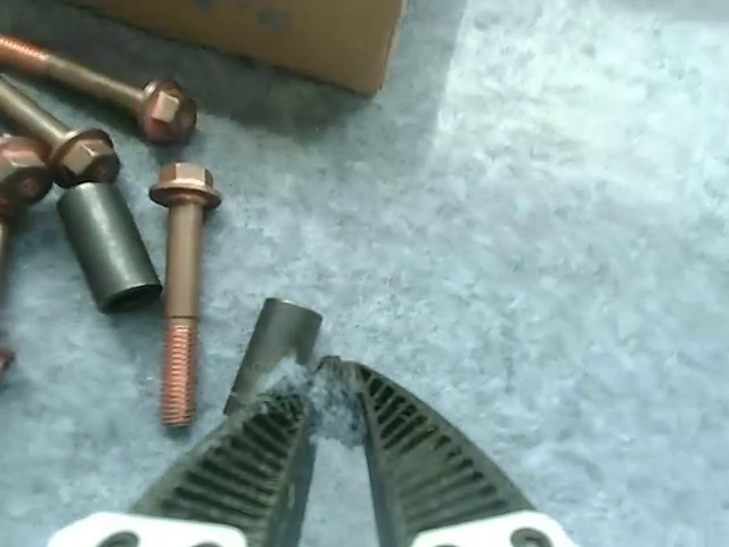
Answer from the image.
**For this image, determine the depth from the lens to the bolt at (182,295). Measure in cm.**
14.6 centimeters, roughly.

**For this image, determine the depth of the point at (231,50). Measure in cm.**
17.4 centimeters, roughly.

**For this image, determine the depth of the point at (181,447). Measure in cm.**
14.5 centimeters, roughly.

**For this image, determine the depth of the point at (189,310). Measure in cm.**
14.6 centimeters, roughly.

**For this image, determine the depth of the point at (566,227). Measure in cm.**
18.1 centimeters, roughly.

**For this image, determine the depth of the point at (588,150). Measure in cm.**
19.0 centimeters, roughly.

